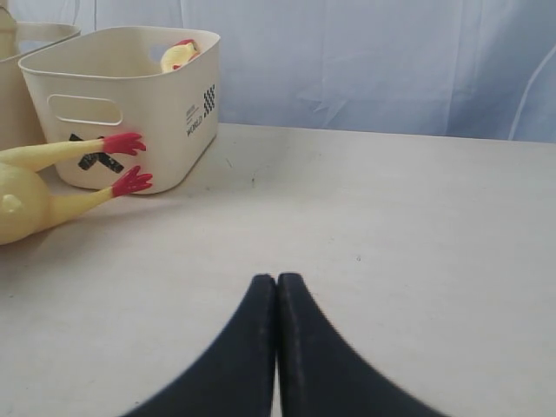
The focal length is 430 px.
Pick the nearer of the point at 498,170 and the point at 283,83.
point at 498,170
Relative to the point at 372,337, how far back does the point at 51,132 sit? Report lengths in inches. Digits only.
5.5
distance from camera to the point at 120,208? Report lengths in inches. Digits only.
18.6
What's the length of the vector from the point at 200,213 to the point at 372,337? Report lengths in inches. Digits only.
8.9
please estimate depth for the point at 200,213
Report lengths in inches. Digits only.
18.4
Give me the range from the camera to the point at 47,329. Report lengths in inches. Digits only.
13.1
